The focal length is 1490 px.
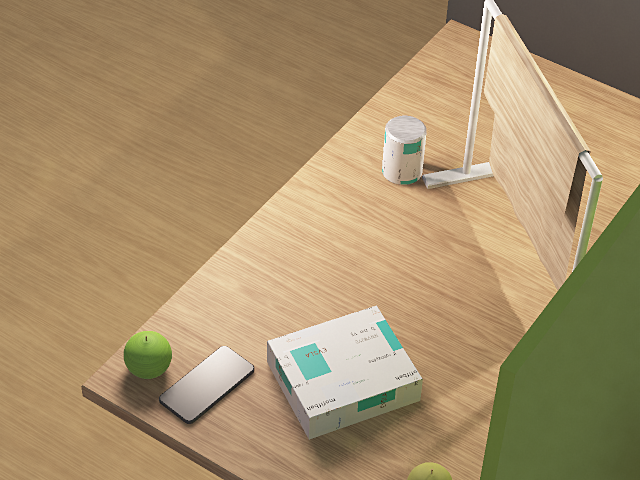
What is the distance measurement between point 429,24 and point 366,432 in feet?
6.45

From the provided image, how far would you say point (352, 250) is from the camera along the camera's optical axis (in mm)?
2605

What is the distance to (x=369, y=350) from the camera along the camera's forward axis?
2.38m

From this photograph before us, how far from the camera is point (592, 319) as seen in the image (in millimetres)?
1950

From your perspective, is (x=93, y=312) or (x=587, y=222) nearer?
(x=587, y=222)

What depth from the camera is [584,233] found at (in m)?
2.24

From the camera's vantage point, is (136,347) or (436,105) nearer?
(136,347)

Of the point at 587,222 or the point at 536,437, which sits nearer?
the point at 536,437

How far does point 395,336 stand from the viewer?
7.868 feet

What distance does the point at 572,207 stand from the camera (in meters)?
2.31

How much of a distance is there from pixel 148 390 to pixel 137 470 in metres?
0.70

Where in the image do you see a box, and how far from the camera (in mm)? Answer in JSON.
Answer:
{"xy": [343, 371], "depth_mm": 2346}

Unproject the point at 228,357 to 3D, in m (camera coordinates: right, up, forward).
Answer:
(-0.148, -0.190, 2.421)

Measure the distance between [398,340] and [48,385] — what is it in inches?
41.96

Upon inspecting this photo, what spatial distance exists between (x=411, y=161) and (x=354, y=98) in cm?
119.9

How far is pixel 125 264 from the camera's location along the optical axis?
3428mm

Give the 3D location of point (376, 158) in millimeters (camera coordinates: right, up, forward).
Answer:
(105, 151, 2769)

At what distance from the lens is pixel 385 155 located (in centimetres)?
269.4
